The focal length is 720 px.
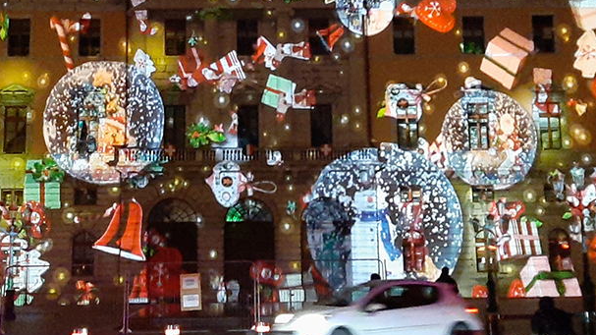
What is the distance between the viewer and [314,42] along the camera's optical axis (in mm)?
31794

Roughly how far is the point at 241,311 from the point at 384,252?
27.7 ft

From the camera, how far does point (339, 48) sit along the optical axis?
104 feet

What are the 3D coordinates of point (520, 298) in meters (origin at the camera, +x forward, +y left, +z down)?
(28.81, -8.53, 5.00)

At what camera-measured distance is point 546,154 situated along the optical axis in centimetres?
3151

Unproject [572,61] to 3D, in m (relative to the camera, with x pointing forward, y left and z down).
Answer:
(32.47, -12.00, -4.67)

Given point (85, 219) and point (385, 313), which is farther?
point (85, 219)

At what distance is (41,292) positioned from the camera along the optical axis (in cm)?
2877

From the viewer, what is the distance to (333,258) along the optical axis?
30.2 m

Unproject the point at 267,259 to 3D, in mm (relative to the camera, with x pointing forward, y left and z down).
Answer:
(30248, 1281, 3826)

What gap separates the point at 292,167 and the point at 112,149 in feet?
24.7

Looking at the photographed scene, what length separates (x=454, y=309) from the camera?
1426cm

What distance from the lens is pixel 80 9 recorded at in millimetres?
30897

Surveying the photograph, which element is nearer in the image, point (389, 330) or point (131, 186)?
point (389, 330)

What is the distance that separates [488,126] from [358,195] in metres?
6.35

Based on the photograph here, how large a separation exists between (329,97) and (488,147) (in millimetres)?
6990

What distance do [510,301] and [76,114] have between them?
1913 cm

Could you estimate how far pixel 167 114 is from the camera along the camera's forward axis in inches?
1211

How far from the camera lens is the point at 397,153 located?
101 ft

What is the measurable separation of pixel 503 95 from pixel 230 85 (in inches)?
462

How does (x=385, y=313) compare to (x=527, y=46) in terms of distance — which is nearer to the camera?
(x=385, y=313)
